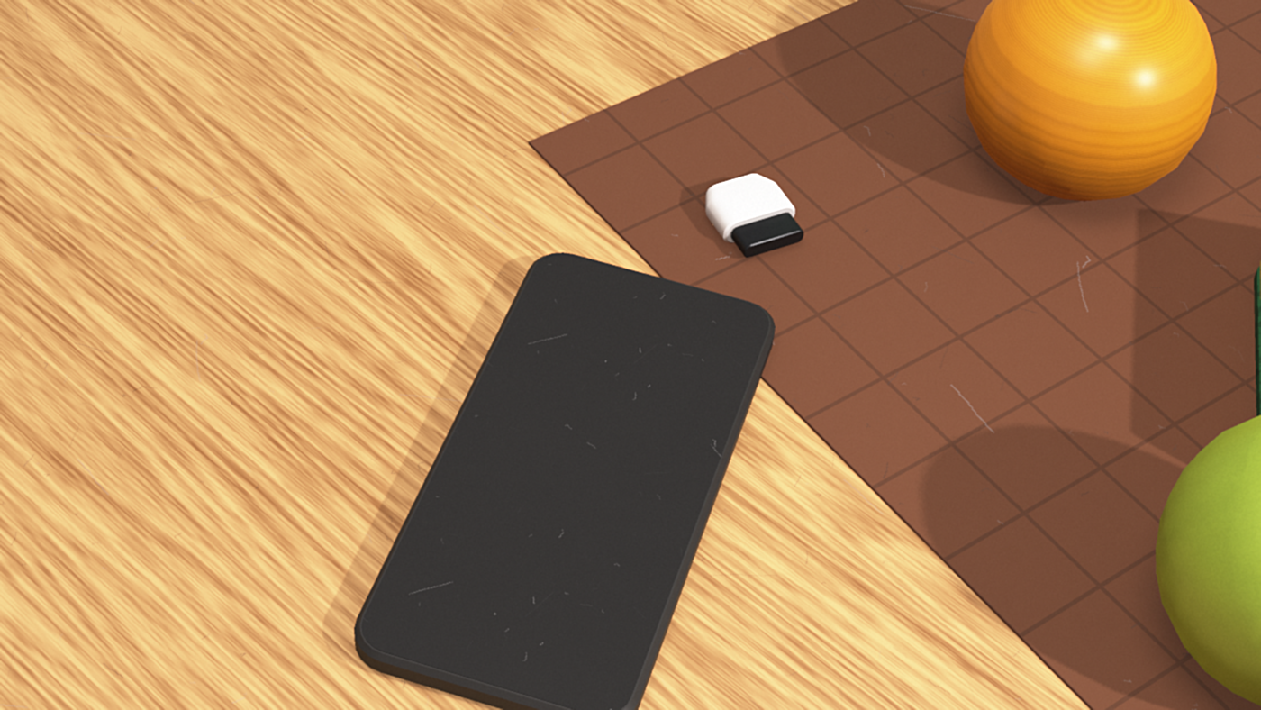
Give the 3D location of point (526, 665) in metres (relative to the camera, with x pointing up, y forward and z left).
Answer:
(-0.080, 0.570, 0.027)

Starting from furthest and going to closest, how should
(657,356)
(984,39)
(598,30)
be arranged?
1. (598,30)
2. (984,39)
3. (657,356)

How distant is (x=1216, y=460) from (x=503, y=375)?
201 millimetres

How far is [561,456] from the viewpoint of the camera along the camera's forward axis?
0.62 meters

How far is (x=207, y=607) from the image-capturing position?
0.59 m

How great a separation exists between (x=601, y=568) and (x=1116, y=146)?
212 millimetres

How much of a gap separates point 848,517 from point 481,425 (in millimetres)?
107

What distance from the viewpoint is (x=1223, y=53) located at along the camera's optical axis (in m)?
0.78

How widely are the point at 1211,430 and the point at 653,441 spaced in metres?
0.17

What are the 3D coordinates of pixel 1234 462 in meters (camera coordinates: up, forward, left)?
(-0.027, 0.559, -0.152)

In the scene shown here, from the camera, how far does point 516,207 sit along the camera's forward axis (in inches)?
27.52

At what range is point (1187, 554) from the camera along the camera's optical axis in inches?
22.03

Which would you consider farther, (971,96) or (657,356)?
(971,96)

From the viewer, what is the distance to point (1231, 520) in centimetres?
55.0

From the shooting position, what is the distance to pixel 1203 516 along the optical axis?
0.56m

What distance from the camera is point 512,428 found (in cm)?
62.4

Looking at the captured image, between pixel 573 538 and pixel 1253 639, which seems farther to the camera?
pixel 573 538
